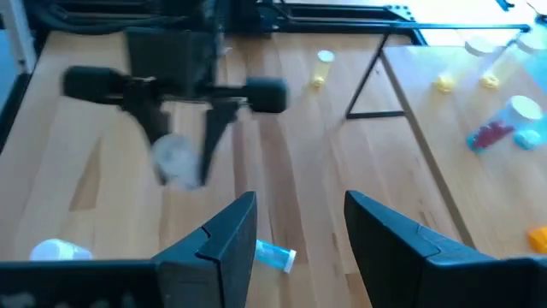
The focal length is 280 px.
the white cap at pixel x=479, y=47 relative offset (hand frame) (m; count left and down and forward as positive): (-0.20, -0.06, 0.21)
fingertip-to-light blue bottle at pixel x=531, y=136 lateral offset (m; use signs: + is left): -0.25
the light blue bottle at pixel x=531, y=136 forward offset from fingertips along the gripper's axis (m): 0.18
